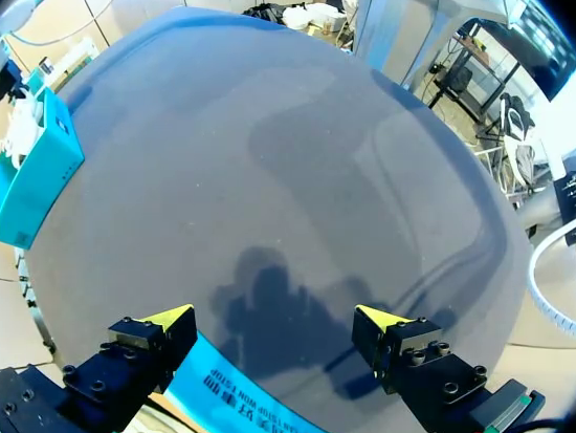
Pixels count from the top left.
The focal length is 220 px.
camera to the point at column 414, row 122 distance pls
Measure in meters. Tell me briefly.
0.386 meters from the camera.
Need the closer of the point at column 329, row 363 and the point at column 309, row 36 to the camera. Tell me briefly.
It's the point at column 329, row 363.
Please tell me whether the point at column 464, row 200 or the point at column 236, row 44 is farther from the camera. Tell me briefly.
My answer is the point at column 236, row 44.
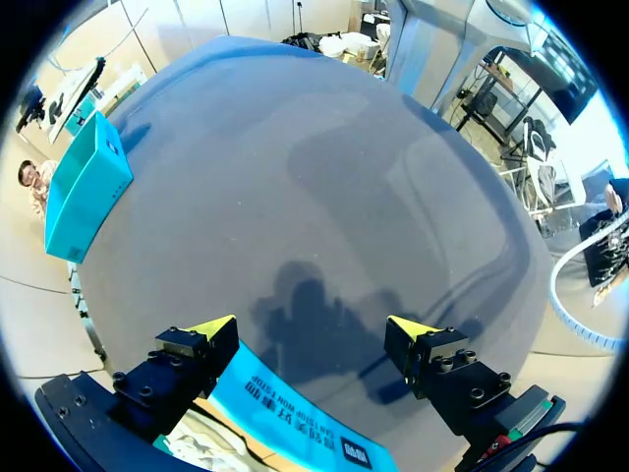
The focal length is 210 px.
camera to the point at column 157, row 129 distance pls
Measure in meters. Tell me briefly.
0.381 meters from the camera.
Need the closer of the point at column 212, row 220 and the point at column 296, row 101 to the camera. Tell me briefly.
It's the point at column 212, row 220.
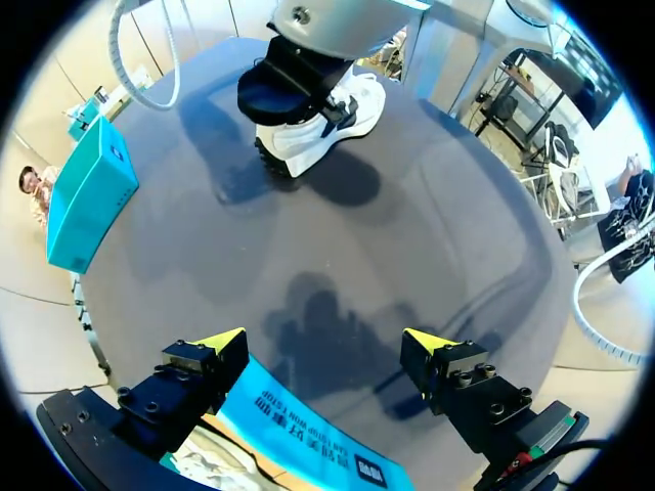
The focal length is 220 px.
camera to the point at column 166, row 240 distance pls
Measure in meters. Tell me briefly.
0.308 meters from the camera.
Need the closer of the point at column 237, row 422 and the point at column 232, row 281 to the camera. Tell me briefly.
It's the point at column 237, row 422.
